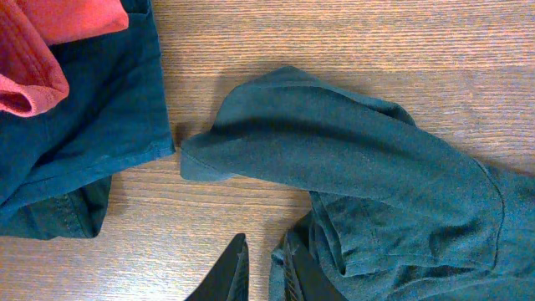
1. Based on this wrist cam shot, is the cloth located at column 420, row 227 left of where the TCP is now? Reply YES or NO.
NO
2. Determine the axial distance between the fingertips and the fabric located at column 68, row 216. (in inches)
3.3 inches
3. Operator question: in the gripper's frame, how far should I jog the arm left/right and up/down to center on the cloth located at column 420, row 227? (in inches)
4.2 inches right and 2.3 inches down
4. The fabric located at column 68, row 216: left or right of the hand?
Left
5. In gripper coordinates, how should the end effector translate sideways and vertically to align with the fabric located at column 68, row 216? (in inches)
5.7 inches left and 2.2 inches down
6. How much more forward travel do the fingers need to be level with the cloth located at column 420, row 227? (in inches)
3.0 inches
